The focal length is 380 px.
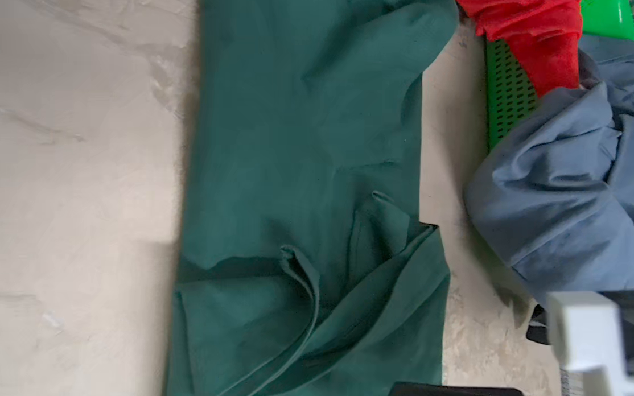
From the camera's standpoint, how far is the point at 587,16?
1.918 feet

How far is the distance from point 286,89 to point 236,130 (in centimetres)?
5.4

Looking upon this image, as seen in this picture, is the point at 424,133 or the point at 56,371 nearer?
the point at 56,371

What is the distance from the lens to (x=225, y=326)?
8.80 inches

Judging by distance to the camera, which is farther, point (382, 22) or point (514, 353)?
point (514, 353)

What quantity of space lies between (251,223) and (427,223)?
0.616ft

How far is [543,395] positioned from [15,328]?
0.61 m

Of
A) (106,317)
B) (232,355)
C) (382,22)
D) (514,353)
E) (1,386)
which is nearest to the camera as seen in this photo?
(1,386)

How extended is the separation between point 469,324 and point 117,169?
1.244 feet

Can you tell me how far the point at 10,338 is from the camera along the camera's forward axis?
0.17 meters

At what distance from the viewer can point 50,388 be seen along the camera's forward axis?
0.567ft

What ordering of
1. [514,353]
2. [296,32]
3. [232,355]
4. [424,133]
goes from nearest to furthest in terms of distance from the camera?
[232,355] → [296,32] → [424,133] → [514,353]

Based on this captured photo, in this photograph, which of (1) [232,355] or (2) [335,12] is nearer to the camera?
(1) [232,355]

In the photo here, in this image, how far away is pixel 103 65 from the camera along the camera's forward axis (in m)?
0.21

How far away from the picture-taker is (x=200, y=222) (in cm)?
22.6

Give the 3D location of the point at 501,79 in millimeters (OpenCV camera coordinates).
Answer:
(211, -125, 474)

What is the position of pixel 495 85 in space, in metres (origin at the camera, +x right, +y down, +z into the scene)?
(0.207, -0.120, 0.480)

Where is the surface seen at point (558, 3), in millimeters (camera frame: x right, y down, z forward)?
(228, -171, 404)

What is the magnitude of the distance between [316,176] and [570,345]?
0.18 meters

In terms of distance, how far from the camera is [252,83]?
264 millimetres

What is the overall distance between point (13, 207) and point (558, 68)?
0.45 metres

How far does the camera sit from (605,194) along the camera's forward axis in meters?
0.35

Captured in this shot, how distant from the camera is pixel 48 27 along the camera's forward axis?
19.8 centimetres
